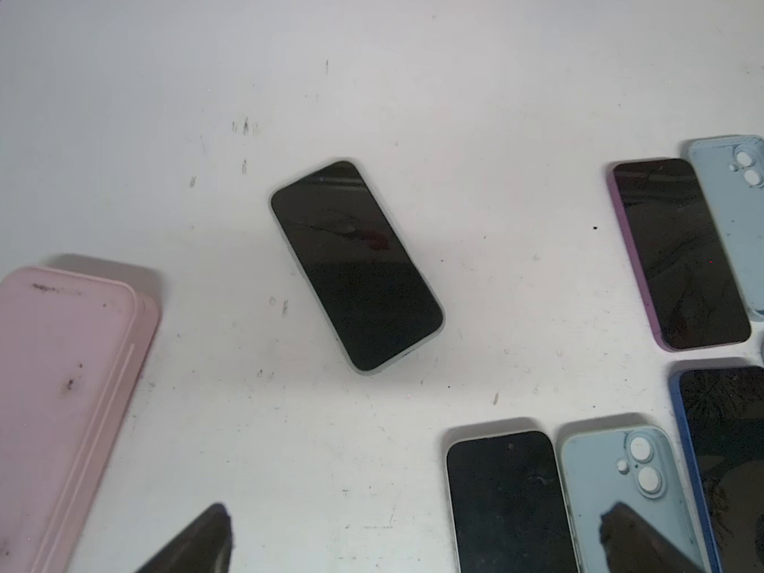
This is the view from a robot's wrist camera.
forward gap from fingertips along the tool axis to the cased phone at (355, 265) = 0.191 m.
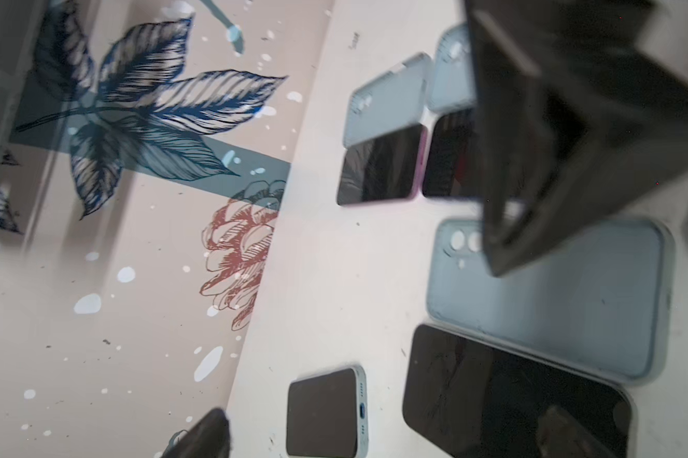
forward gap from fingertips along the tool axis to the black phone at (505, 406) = 0.075 m.
